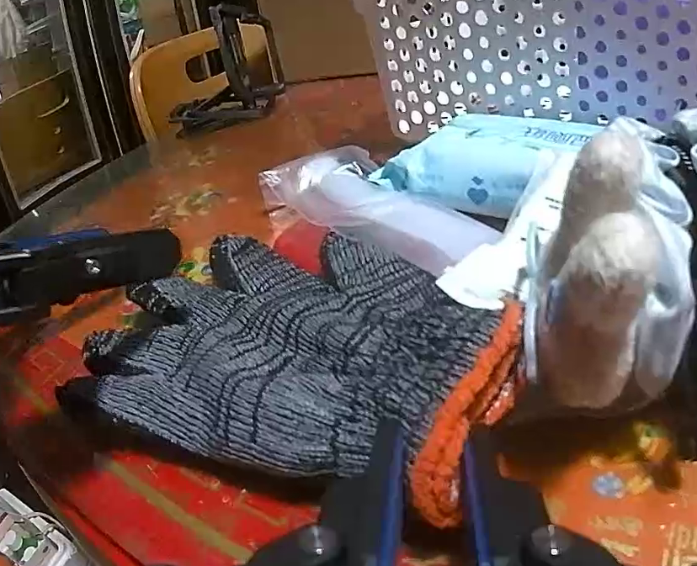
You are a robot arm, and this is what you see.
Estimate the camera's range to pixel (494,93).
approx. 29.4 cm

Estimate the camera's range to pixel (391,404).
approx. 12.9 cm

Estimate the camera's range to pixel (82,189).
approx. 48.9 cm

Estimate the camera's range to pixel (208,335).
approx. 18.0 cm

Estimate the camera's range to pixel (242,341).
approx. 17.4 cm

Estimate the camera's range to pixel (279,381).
approx. 14.9 cm

